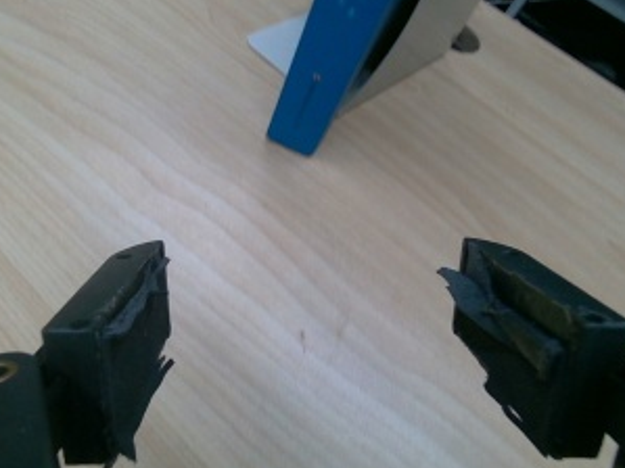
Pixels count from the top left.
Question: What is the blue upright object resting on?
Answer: The blue object is on a light wood-grain surface.

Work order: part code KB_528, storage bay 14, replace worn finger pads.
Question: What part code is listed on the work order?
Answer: The part code listed is KB_528.

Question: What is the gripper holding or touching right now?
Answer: The gripper is not holding anything; its jaws are open and empty.

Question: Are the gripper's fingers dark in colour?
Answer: Yes, they are.

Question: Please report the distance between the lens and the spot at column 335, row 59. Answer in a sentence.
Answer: The depth is 20.4 centimeters.

